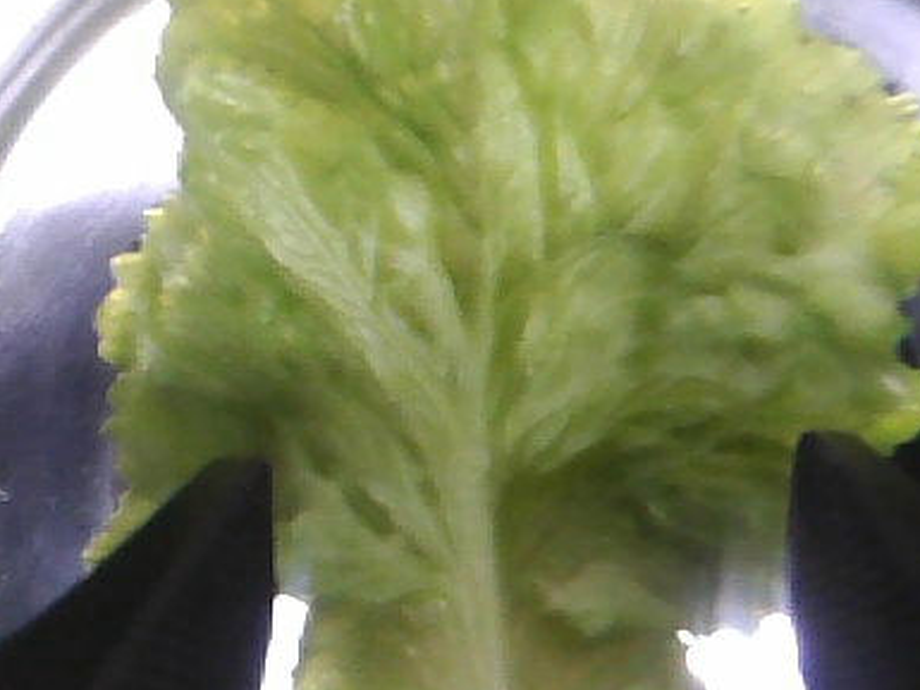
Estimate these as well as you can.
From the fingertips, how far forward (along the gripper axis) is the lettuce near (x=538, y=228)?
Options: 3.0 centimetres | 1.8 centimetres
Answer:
1.8 centimetres
